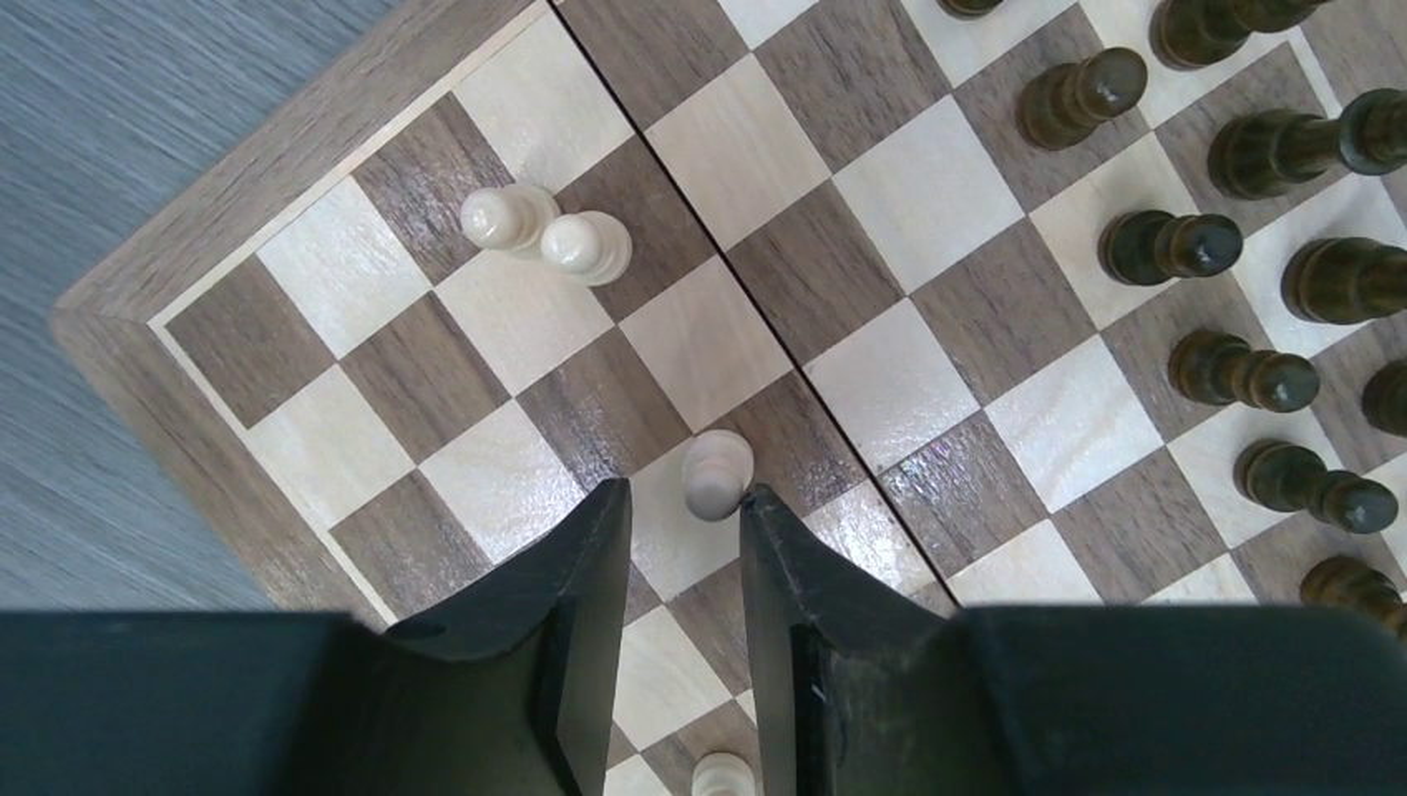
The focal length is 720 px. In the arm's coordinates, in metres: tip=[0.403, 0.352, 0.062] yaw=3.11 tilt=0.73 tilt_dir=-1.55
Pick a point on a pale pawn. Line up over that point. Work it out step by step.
Pale pawn: pixel (588, 247)
Spot straight below the gripper: (681, 489)
Gap right in the picture ≈ -0.017 m
Gap up in the picture ≈ 0.050 m
Picture right, in the arm's axes = (cos(yaw), sin(yaw)) = (cos(3.11), sin(3.11)) = (-1.000, 0.032)
Picture up, in the arm's axes = (-sin(yaw), cos(yaw)) = (-0.032, -1.000)
Move = gap right · picture right + gap up · picture up = -0.017 · (-1.000, 0.032) + 0.050 · (-0.032, -1.000) = (0.015, -0.051) m
Target = tip + move = (0.403, 0.352) + (0.015, -0.051) = (0.418, 0.301) m
Length of the move = √(0.015² + (-0.051)²) = 0.053 m
Already lined up (within 0.02 m)? 0.053 ≥ 0.02, so no
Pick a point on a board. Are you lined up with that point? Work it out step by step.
Board: pixel (866, 310)
Spot straight below the gripper: (681, 489)
Gap right in the picture ≈ 0.040 m
Gap up in the picture ≈ 0.037 m
Picture right, in the arm's axes = (cos(yaw), sin(yaw)) = (cos(3.11), sin(3.11)) = (-1.000, 0.032)
Picture up, in the arm's axes = (-sin(yaw), cos(yaw)) = (-0.032, -1.000)
Move = gap right · picture right + gap up · picture up = 0.040 · (-1.000, 0.032) + 0.037 · (-0.032, -1.000) = (-0.041, -0.036) m
Target = tip + move = (0.403, 0.352) + (-0.041, -0.036) = (0.362, 0.316) m
Length of the move = √((-0.041)² + (-0.036)²) = 0.055 m
Lined up (within 0.02 m)? 0.055 ≥ 0.02, so no
